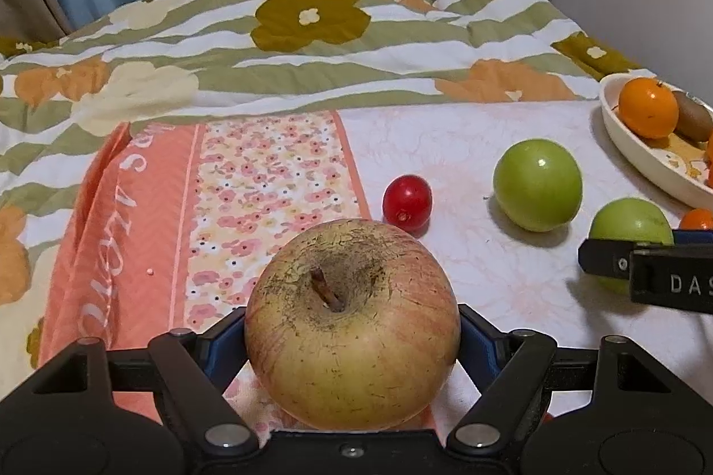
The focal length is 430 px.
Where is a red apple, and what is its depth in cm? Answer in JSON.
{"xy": [351, 313], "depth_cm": 11.4}
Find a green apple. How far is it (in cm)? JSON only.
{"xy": [537, 185], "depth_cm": 21.9}
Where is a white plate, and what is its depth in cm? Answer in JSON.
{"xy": [670, 180], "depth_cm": 24.9}
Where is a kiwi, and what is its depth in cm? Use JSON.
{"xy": [695, 121], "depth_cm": 30.7}
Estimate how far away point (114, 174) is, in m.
0.258
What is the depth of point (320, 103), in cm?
68.6
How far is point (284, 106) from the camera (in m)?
0.690
